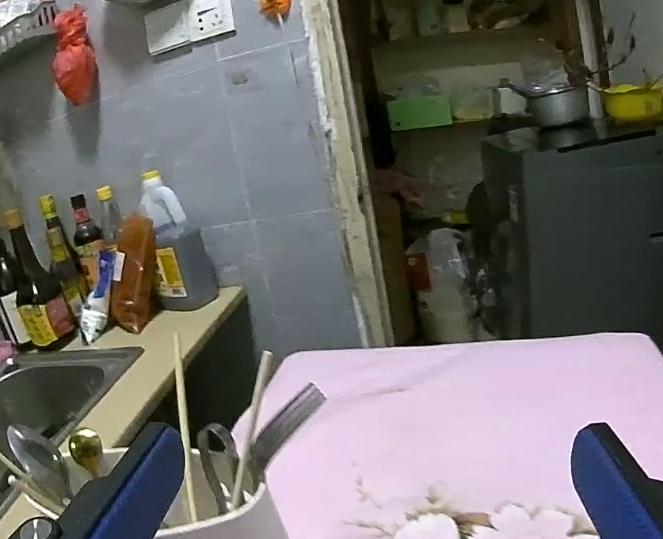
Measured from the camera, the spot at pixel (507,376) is 0.491 meters away.
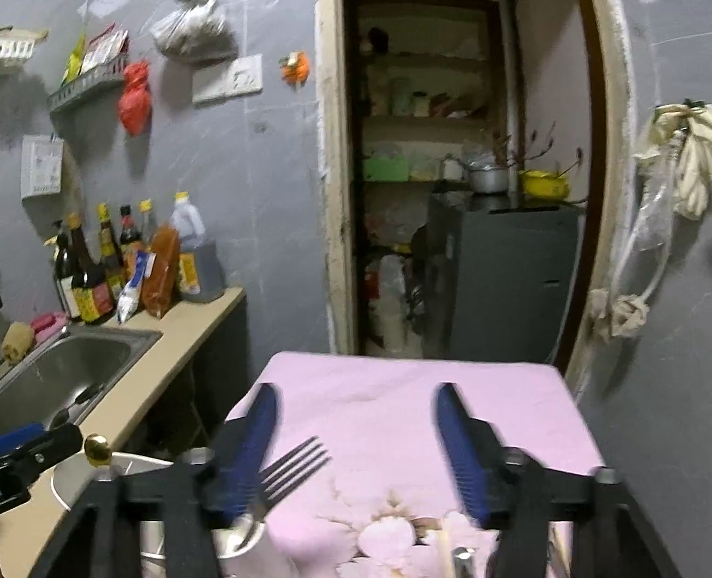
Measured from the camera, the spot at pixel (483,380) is 0.452 meters away.
